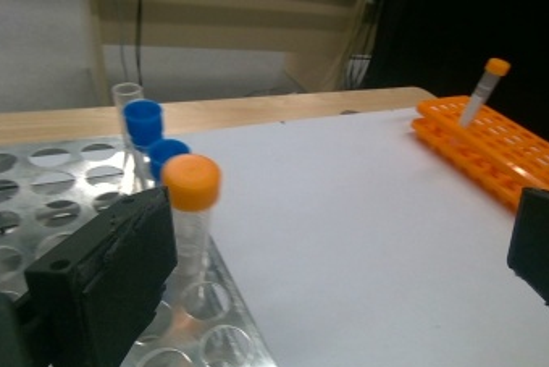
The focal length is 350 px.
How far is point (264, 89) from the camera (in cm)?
207.9
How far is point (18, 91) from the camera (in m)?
1.53
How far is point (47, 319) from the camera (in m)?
0.06
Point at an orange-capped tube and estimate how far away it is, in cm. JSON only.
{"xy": [192, 173], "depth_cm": 12.5}
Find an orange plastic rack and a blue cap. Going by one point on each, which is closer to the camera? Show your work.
Orange plastic rack: pixel (502, 157), depth ≈ 39.1 cm
Blue cap: pixel (142, 112), depth ≈ 15.1 cm
Comparison: 15.1 < 39.1
Answer: blue cap
